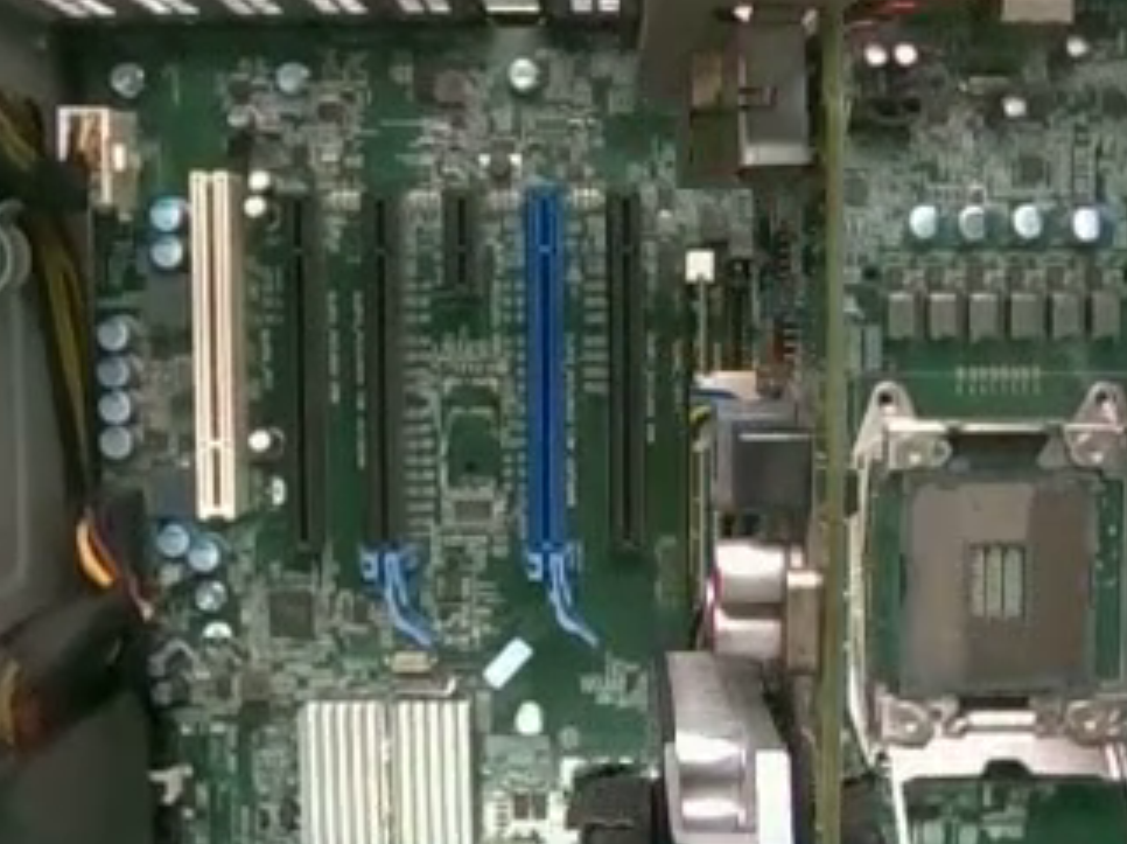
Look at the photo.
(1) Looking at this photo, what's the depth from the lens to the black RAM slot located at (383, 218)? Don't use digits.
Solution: Thirty-four centimetres
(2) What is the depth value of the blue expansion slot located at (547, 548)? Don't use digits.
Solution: Thirty-four centimetres
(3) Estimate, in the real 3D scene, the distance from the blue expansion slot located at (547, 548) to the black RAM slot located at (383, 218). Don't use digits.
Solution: Nine centimetres
